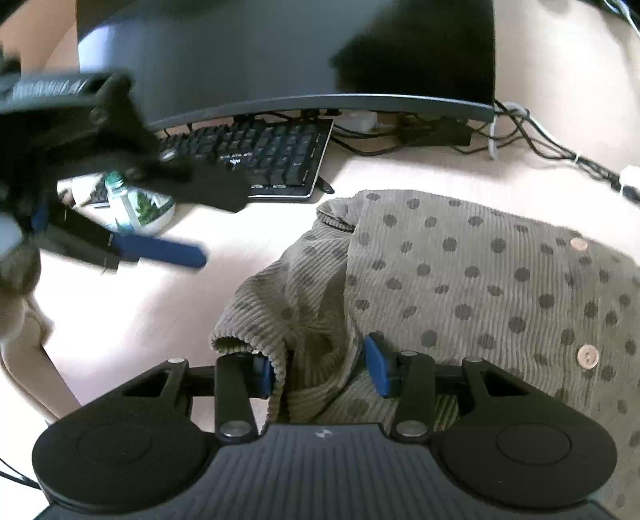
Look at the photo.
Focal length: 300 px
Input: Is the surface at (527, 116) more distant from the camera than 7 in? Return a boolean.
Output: true
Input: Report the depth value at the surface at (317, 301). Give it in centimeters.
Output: roughly 14.2 cm
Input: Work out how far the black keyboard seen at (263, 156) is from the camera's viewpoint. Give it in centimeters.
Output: roughly 27.1 cm
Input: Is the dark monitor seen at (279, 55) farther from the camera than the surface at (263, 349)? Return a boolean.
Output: true
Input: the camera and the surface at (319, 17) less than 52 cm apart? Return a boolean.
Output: true
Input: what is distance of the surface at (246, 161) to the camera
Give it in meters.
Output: roughly 0.273 m
